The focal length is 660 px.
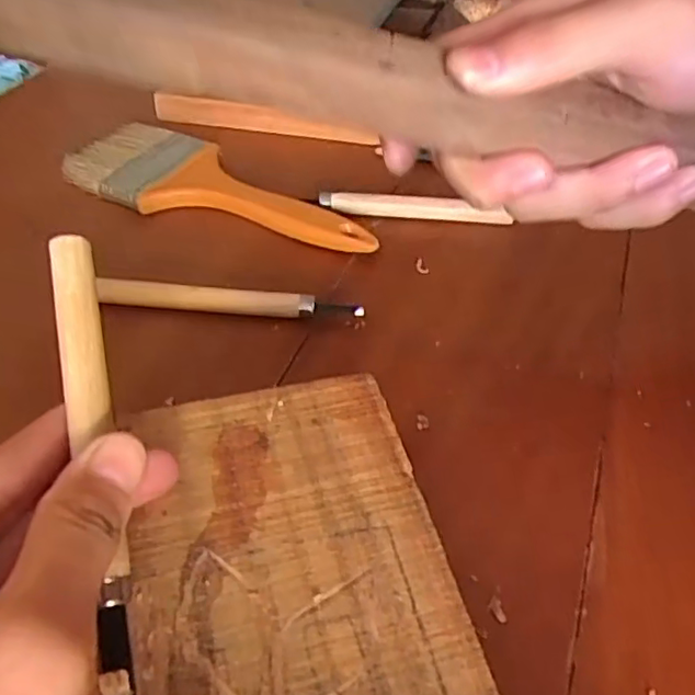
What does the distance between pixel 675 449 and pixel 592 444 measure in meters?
0.033

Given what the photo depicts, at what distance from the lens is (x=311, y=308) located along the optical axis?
1.001 feet

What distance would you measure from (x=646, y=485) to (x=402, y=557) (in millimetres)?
121

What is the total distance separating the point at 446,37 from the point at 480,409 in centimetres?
14.3

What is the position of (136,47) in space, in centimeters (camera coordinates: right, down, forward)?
(-6.4, -9.1, 20.0)

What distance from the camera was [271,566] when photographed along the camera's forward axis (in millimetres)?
183

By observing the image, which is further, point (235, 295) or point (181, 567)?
point (235, 295)

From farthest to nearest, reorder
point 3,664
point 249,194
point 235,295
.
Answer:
point 249,194
point 235,295
point 3,664

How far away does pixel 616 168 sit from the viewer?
0.221 metres

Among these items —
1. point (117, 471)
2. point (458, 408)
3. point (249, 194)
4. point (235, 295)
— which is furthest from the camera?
point (249, 194)

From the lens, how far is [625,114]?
0.724 feet

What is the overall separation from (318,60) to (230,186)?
0.171 m

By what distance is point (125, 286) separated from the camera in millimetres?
310

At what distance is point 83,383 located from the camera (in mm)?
182

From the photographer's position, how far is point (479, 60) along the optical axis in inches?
8.08

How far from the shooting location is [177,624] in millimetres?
171

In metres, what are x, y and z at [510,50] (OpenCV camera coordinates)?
(0.050, -0.092, 0.204)

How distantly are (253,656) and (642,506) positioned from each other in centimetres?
15.8

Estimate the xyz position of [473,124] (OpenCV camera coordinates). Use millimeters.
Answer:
(41, -74, 217)

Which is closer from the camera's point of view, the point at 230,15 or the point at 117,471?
the point at 117,471

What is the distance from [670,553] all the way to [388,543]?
0.115 metres

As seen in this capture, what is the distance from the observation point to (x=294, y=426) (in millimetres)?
217

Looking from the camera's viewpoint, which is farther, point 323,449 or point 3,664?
point 323,449
